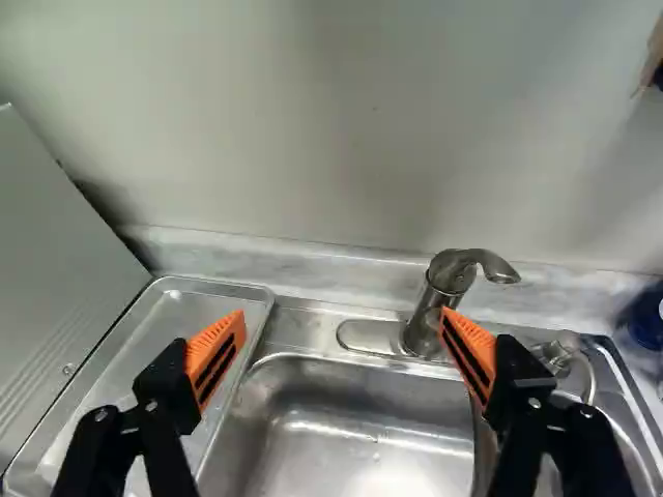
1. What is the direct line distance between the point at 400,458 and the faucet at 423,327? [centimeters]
Straight line: 28.7 centimeters.
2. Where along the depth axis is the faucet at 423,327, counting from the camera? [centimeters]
I'd say 30.0 centimeters.
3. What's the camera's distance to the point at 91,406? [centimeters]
Maybe 31.6 centimeters.
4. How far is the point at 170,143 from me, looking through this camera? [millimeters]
That's 306 millimeters.
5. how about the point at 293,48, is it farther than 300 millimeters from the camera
nope
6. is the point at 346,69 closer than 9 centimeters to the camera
nope
